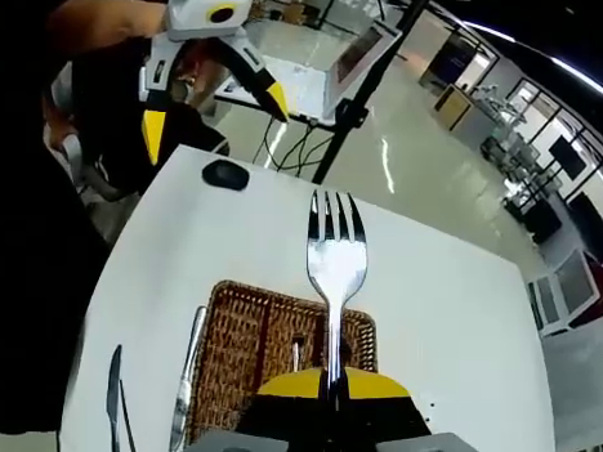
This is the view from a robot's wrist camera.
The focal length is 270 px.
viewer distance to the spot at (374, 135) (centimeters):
299.6
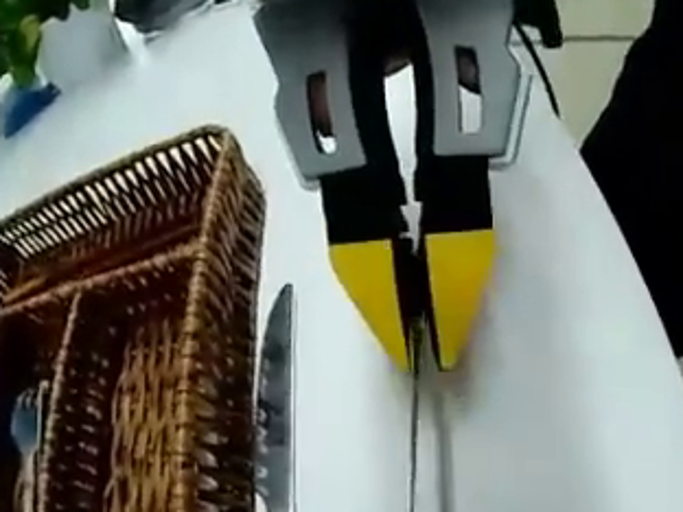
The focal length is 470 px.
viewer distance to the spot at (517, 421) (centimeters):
16.7
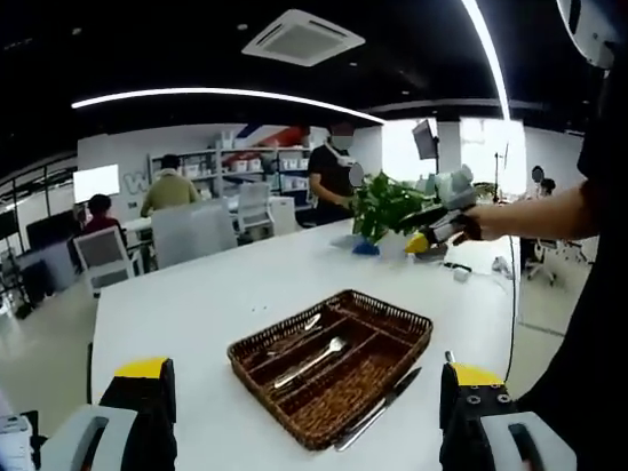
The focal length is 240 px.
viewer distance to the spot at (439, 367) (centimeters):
37.1
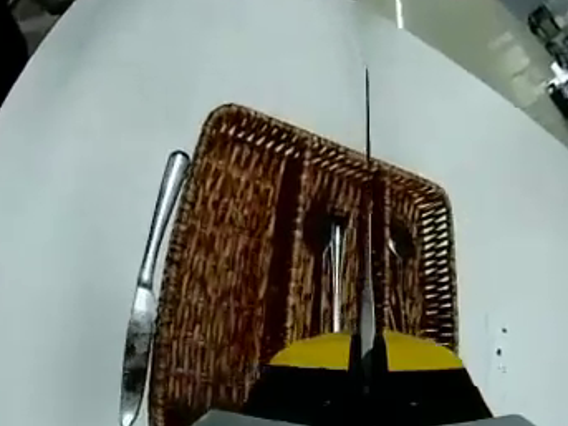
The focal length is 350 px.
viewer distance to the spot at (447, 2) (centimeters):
260.8
